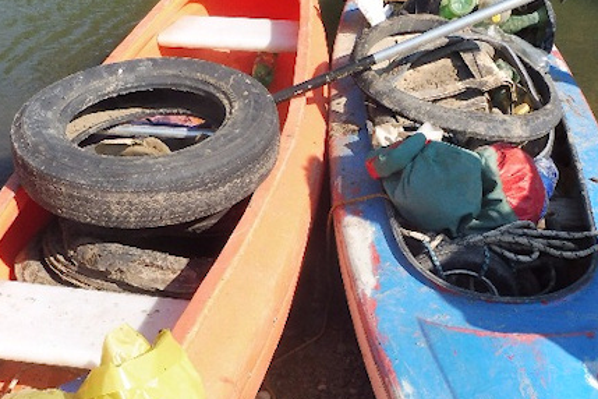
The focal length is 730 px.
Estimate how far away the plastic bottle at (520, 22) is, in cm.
516.8
